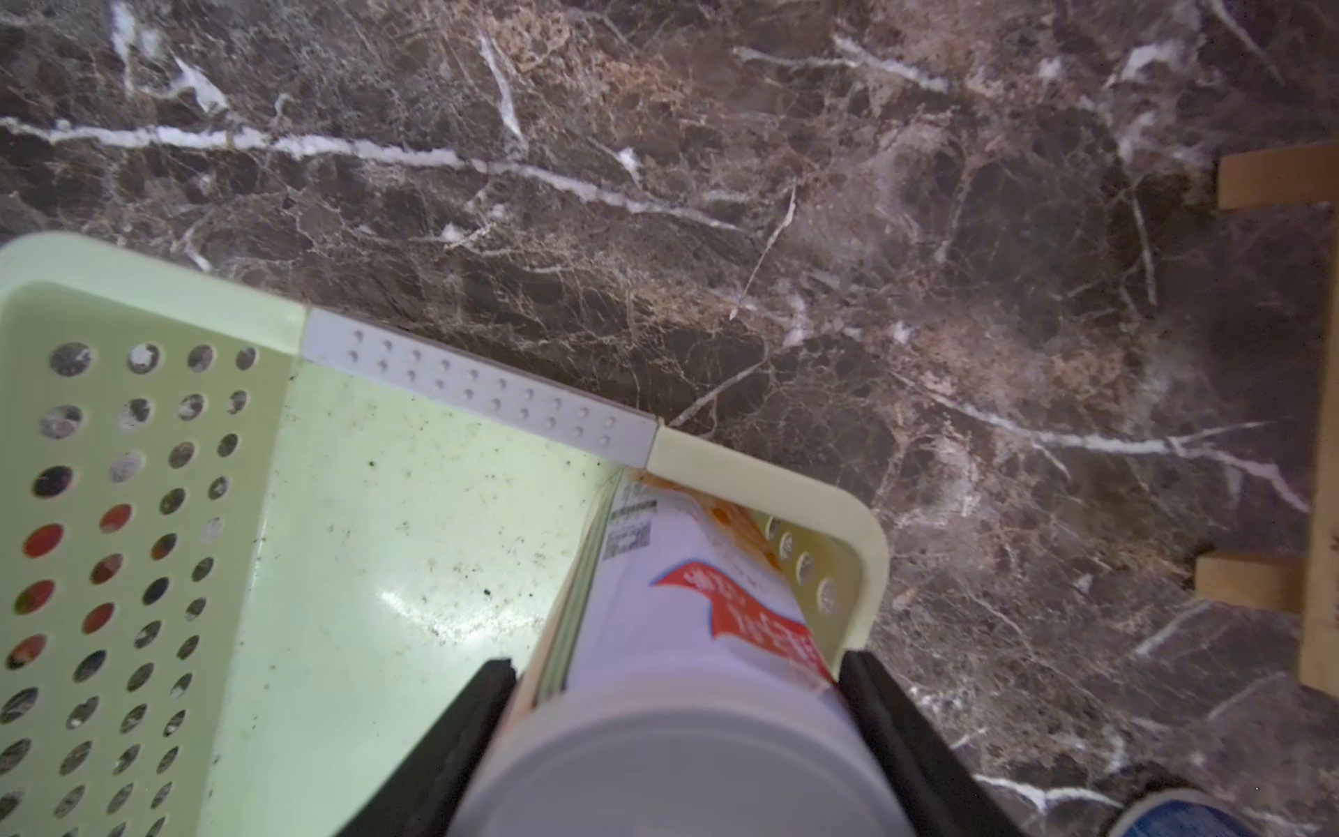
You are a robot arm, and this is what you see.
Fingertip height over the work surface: 10.3 centimeters
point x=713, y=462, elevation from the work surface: 8.1 centimeters
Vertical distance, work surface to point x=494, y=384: 8.3 centimeters
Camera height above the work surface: 18.9 centimeters
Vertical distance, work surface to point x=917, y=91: 0.0 centimeters
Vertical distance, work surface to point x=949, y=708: 0.0 centimeters
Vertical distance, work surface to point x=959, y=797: 14.3 centimeters
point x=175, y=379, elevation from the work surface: 4.8 centimeters
